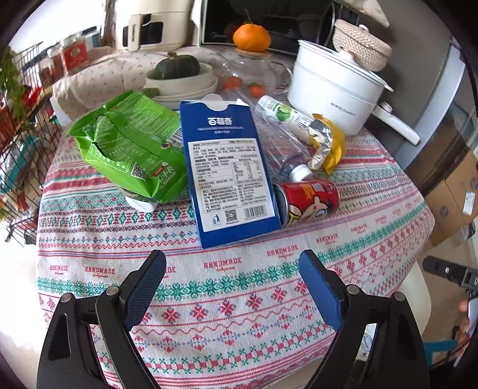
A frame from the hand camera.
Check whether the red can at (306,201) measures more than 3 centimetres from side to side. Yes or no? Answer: Yes
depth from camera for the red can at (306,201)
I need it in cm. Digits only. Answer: 18.7
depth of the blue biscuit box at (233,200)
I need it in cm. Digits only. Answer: 18.1
